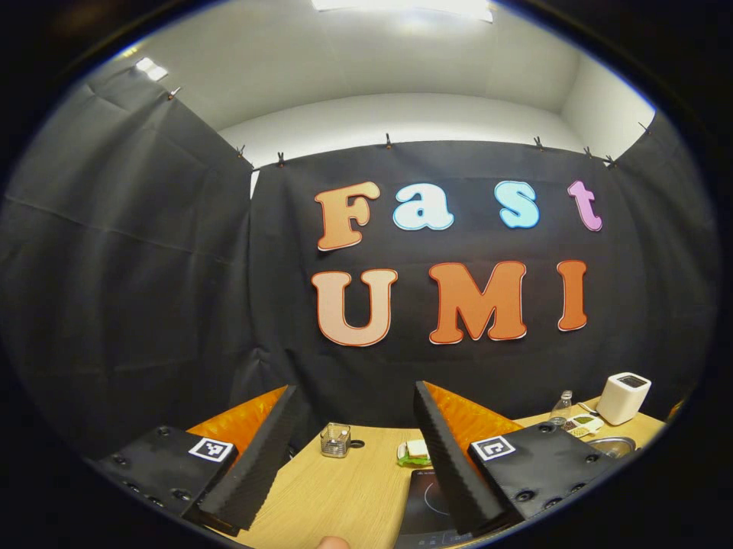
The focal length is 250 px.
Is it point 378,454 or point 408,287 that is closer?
point 378,454

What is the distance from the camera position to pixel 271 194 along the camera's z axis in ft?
3.751

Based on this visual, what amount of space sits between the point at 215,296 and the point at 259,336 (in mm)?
273

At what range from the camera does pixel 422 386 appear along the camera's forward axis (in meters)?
0.138

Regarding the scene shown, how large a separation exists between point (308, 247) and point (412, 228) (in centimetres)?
43.7

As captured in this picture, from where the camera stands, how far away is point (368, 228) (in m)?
0.964

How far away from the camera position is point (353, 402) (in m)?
0.784

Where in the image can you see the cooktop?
(427, 499)

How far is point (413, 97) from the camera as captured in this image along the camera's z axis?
196.5cm

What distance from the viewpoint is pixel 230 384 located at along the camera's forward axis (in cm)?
67.9

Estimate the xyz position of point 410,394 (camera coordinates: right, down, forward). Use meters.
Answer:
(0.161, 0.478, 0.755)

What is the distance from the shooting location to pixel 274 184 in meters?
1.167

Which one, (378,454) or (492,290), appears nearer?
(378,454)

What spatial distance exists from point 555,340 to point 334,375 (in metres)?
0.852

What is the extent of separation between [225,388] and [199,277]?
1.475 feet

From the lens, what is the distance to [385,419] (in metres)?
0.751

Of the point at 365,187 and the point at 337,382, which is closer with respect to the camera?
the point at 337,382

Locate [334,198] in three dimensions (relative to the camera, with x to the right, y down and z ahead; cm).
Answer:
(-14.0, -39.2, 105.3)
